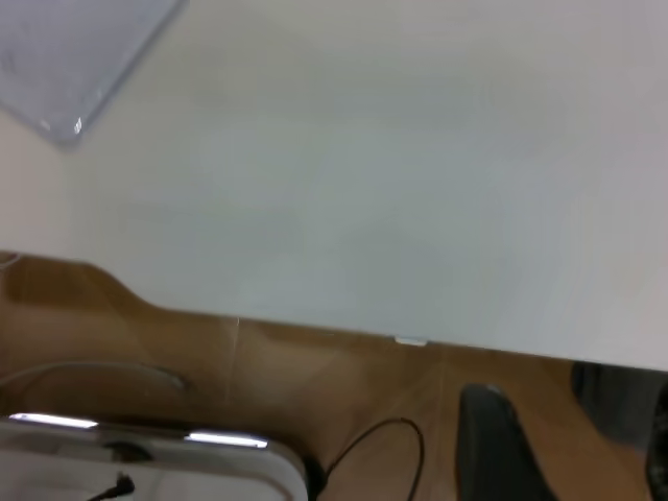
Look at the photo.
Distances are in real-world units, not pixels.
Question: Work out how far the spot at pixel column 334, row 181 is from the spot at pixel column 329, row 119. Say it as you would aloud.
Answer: Four centimetres

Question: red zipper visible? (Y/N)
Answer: N

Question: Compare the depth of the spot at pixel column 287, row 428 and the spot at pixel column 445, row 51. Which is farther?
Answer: The spot at pixel column 287, row 428

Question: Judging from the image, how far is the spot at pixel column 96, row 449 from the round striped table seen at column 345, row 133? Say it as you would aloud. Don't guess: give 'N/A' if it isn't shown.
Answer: N/A

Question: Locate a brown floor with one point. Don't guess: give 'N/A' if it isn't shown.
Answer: column 312, row 364

